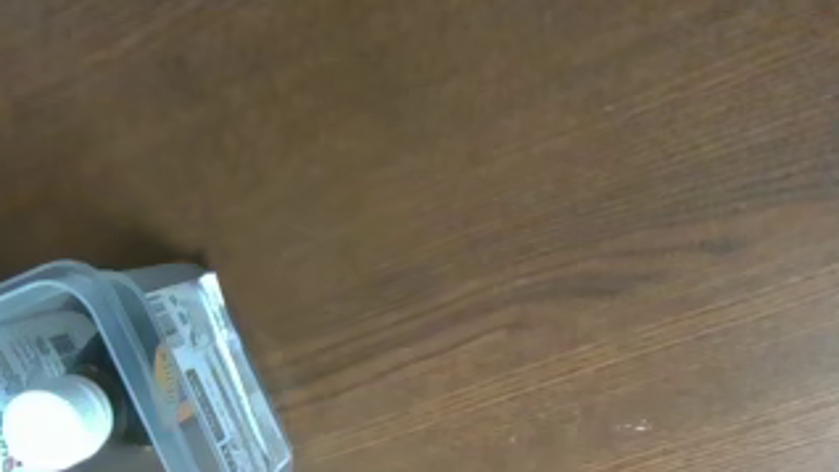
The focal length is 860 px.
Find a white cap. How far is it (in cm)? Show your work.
Position in the image: (56, 417)
Endpoints: (8, 447), (109, 402)
Span in pixels = √((109 - 8)² + (447 - 402)²) = 111 px
Actual span ≈ 3.6 cm
Depth = focal length · actual span / span in pixels = 860 · 3.6 / 111 = 27.9 cm
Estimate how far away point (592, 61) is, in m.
0.346
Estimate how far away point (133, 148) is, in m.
0.386
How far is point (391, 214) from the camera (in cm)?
37.2
